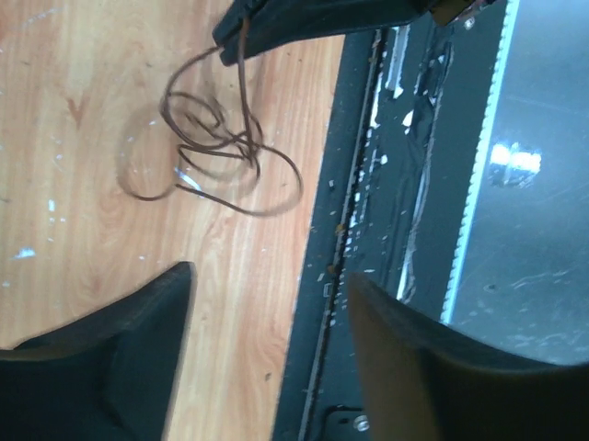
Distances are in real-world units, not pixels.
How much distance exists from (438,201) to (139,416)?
35.5cm

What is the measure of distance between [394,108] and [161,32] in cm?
21.1

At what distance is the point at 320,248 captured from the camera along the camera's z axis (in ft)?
1.21

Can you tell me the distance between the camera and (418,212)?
388 mm

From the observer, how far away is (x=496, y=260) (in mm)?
422

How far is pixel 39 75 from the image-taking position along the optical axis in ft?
0.92

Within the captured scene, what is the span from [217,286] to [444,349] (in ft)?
0.93

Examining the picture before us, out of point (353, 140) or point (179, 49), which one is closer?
point (179, 49)

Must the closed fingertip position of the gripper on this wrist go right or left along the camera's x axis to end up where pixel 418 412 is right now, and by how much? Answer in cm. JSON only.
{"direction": "right", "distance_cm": 3.4}

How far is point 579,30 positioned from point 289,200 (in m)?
0.35

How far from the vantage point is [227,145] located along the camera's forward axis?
329 mm

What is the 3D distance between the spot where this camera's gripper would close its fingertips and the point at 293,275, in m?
0.21

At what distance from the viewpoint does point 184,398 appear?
34.4cm

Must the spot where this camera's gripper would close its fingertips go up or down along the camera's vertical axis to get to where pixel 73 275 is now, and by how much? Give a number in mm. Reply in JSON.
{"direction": "down", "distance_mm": 24}

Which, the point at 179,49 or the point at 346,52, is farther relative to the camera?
the point at 346,52

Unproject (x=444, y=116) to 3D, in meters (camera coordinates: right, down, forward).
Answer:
(0.141, -0.099, 0.384)

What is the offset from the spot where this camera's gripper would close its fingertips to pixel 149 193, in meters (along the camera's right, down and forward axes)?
(-0.108, -0.042, 0.166)

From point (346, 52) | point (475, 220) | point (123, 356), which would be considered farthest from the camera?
point (475, 220)

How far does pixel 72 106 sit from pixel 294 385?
0.31 meters

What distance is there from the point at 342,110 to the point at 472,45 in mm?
143

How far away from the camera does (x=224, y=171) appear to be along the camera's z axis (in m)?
0.33

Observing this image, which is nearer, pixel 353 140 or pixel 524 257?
pixel 353 140

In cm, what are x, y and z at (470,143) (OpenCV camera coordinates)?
(17.0, -7.5, 39.6)

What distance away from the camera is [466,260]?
41.1 centimetres

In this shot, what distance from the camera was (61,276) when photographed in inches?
11.90

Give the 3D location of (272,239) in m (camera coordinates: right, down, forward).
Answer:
(-0.020, 0.017, 0.351)

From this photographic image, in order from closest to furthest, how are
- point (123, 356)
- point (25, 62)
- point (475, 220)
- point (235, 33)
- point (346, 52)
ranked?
1. point (123, 356)
2. point (235, 33)
3. point (25, 62)
4. point (346, 52)
5. point (475, 220)
